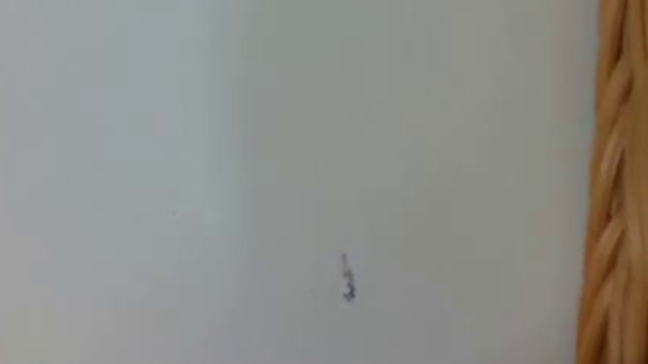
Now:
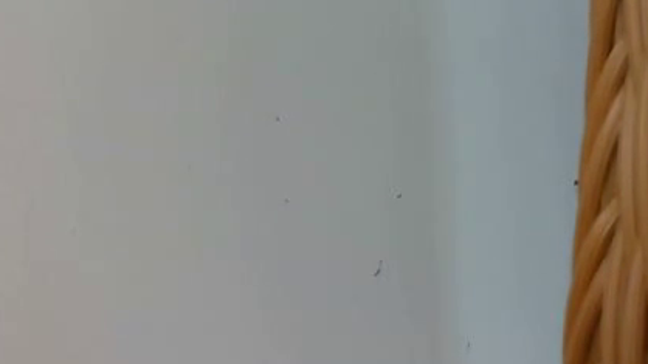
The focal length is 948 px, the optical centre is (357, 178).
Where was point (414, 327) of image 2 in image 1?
out of view
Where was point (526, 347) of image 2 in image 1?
out of view
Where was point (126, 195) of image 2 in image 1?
out of view
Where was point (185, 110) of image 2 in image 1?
out of view
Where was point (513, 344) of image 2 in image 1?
out of view
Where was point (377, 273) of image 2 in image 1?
out of view
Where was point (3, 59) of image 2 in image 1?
out of view
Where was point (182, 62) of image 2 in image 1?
out of view
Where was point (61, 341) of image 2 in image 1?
out of view
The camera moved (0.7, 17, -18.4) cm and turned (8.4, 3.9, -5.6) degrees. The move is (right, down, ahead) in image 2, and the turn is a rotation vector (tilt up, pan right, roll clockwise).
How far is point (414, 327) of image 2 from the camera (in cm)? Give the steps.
In image 1: out of view, so can't triangulate
Depth ≈ 32.7 cm
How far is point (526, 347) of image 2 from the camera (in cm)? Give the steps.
In image 1: out of view, so can't triangulate
Depth ≈ 35.2 cm
